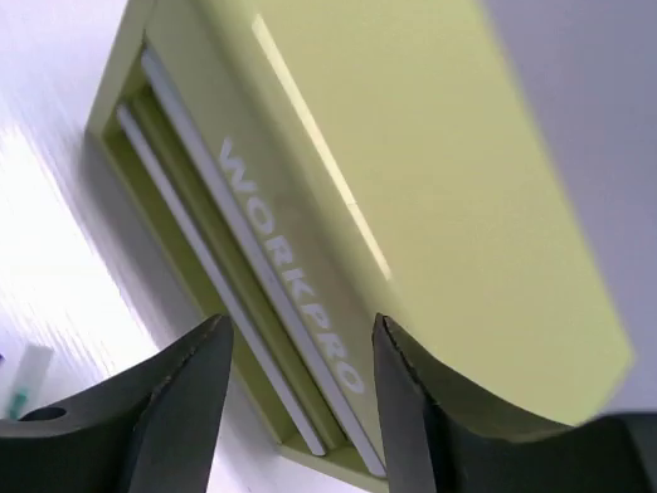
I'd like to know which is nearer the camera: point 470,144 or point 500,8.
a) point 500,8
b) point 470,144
b) point 470,144
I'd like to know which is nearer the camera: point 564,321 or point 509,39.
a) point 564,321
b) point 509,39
a) point 564,321
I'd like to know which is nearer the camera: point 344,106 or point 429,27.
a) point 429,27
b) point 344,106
b) point 344,106
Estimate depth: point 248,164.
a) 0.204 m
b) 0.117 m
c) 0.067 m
a) 0.204 m
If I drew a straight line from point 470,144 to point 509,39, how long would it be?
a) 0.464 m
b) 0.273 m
b) 0.273 m
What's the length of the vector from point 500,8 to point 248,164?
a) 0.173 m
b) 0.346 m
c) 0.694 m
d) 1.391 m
b) 0.346 m
